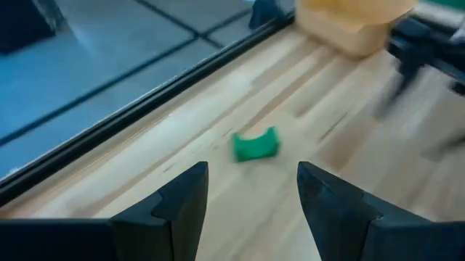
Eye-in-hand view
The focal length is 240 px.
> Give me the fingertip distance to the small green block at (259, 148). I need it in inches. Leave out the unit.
8.5
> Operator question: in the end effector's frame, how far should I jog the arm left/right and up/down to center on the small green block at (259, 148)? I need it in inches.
right 0.9, down 3.0
